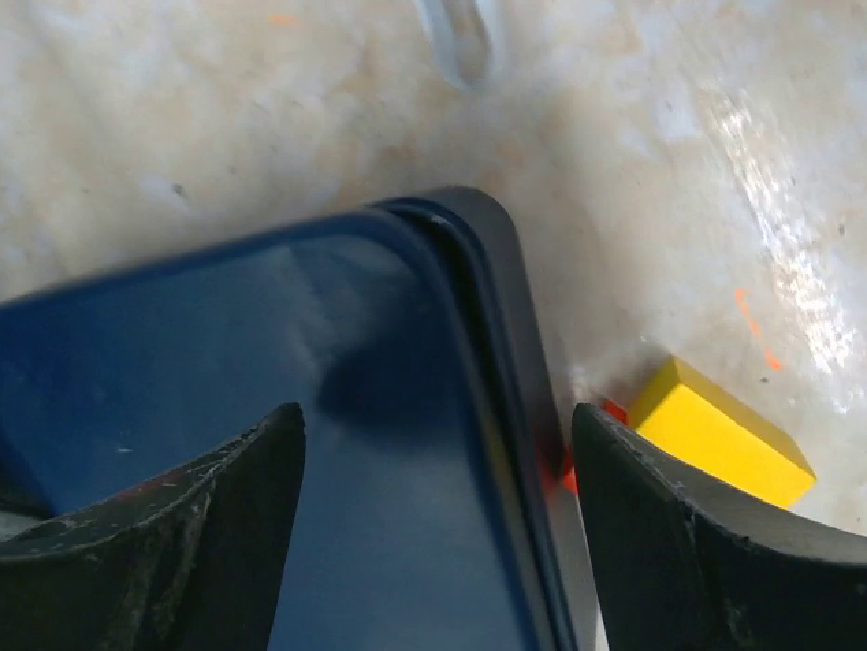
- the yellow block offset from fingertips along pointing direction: 0.014 m
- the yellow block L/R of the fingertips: right
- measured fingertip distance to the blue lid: 0.097 m
